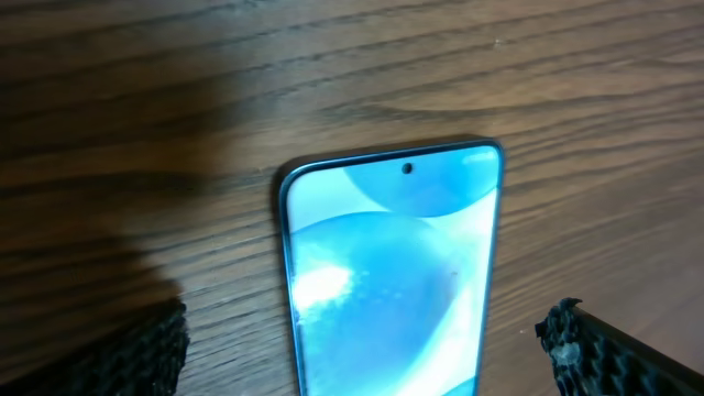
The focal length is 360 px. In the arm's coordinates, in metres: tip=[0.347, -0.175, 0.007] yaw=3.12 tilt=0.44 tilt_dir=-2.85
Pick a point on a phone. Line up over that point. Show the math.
Phone: pixel (389, 212)
Where the gripper would land: (324, 288)
Error right in the picture ≈ 0.022 m
Error up in the picture ≈ 0.022 m
Picture right, in the arm's axes = (cos(yaw), sin(yaw)) = (cos(3.12), sin(3.12)) = (-1.000, 0.022)
Picture up, in the arm's axes = (-sin(yaw), cos(yaw)) = (-0.022, -1.000)
Move = error right × picture right + error up × picture up = 0.022 × (-1.000, 0.022) + 0.022 × (-0.022, -1.000) = (-0.022, -0.022) m
New position = tip + move = (0.347, -0.175) + (-0.022, -0.022) = (0.325, -0.197) m
Distance to move = √((-0.022)² + (-0.022)²) = 0.031 m
Lined up to begin with (within 0.02 m)? 0.031 ≥ 0.02, so no
